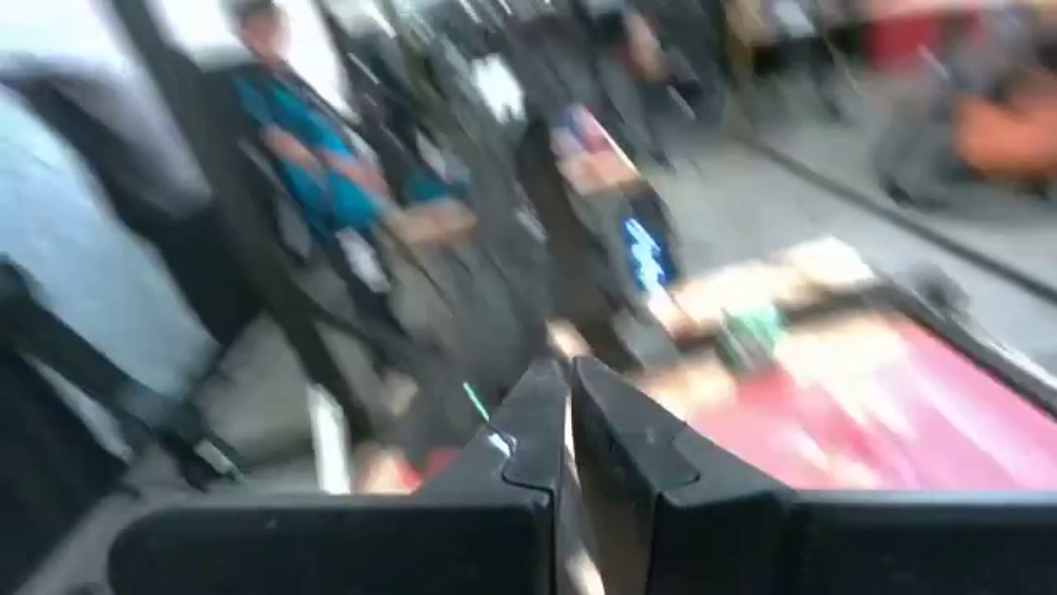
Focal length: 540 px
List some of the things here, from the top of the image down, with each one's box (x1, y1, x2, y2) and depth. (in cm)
orange chair: [956, 76, 1057, 180]; 231.5 cm
green object: [717, 302, 786, 374]; 56.7 cm

